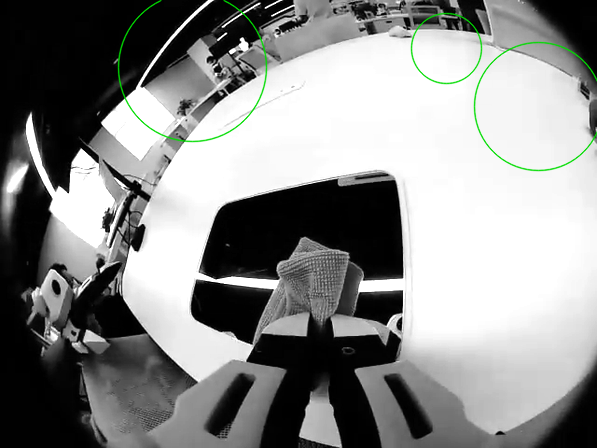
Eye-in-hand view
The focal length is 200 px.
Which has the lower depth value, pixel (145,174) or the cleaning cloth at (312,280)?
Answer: The cleaning cloth at (312,280)
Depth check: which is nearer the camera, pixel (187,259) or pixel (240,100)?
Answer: Pixel (187,259)
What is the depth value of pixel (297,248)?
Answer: Approx. 142 mm
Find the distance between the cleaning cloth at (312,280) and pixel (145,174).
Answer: Approx. 5337 mm
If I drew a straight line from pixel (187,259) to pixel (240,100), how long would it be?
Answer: Approx. 696 mm
